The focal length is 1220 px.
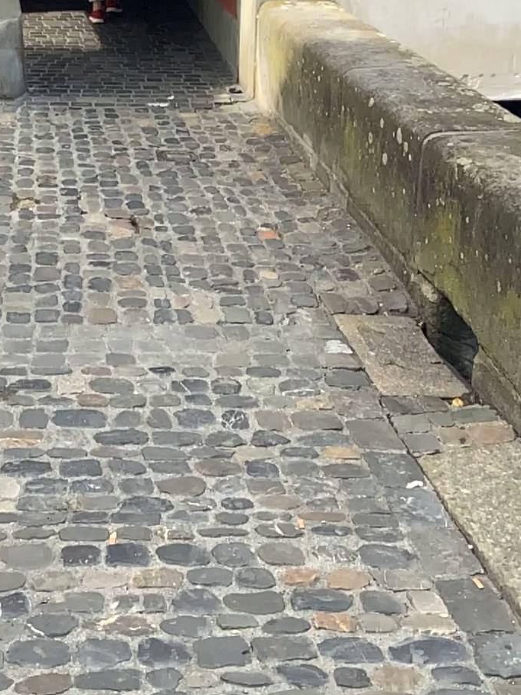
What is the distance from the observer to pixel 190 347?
379cm

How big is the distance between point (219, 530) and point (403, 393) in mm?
948

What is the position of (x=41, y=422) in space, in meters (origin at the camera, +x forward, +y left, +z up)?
(3.29, 0.59, -0.20)

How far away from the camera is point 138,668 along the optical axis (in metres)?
2.42

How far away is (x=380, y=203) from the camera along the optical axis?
15.1 ft

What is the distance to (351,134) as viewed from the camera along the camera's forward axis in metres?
4.81

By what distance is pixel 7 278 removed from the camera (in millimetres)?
4146

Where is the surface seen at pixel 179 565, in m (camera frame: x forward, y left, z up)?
(2.76, 0.18, -0.48)

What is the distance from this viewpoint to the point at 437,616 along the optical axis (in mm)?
2647

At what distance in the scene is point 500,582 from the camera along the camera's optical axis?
276 centimetres

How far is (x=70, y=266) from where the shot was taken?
427cm

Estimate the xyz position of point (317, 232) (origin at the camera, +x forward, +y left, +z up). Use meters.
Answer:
(4.88, -0.23, 0.46)

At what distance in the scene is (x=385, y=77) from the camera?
4.52 m
